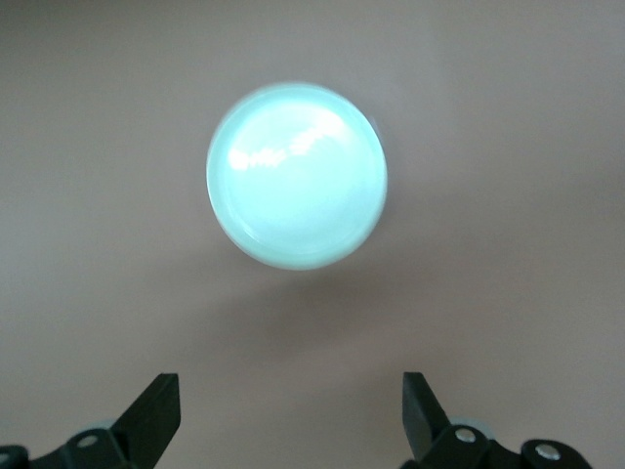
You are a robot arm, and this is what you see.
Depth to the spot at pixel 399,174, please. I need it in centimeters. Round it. Looks like 40cm.
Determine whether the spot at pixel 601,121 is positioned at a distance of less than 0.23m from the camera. nope
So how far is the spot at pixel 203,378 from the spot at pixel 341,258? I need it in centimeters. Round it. About 22cm, straight-line.
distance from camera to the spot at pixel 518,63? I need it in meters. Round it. Maybe 0.38m.
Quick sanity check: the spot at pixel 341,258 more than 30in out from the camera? nope
